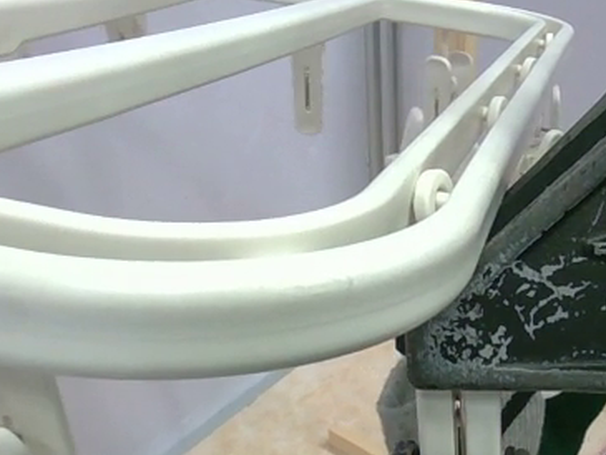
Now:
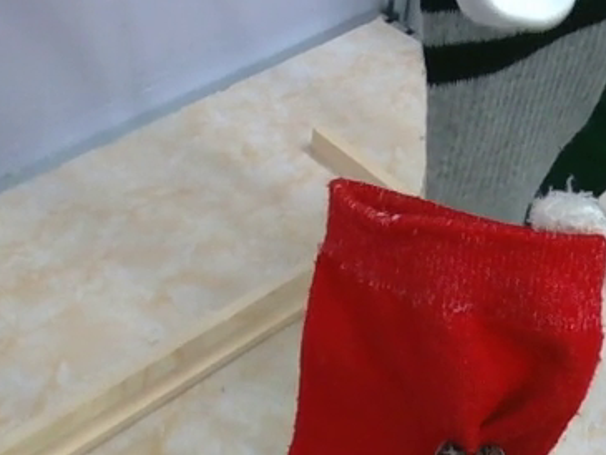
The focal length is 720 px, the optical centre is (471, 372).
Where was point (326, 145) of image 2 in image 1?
[341, 441]
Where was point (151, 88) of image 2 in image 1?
[189, 418]
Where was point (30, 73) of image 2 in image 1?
[88, 437]
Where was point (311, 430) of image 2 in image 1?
moved
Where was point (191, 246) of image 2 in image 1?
out of view
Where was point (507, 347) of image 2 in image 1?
moved
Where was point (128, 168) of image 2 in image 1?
out of view
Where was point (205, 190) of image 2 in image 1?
out of view
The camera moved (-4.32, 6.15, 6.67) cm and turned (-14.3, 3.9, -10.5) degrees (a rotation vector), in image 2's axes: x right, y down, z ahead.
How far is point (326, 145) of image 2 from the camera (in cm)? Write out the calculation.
Same point in image 1: (341, 441)
Lens distortion: small
With the camera's turn undone = (341, 441) rotated by (14.3, -3.9, 10.5) degrees = (294, 230)
Parallax in y = 230 - 145 = 85 px
Pixels from centre = 230 - 372 = -142 px
Depth = (focal length × move down - pixels from centre × move ahead) / parallax = (720 × 6.15 - (-142) × 6.67) / 85 = (4428 - (-947.14)) / 85 = 5375.14 / 85 = 63.2 cm
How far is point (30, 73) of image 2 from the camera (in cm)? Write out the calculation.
Same point in image 1: (88, 437)
Lens distortion: too large to triangulate
Depth by eye ≈ 53.6 cm
